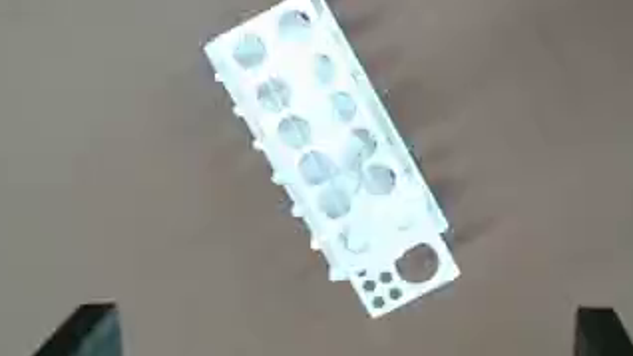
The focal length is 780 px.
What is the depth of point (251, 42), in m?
0.510
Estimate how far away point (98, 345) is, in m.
0.131
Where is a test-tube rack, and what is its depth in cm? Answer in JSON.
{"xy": [331, 154], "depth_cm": 52.2}
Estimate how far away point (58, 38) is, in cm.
59.9
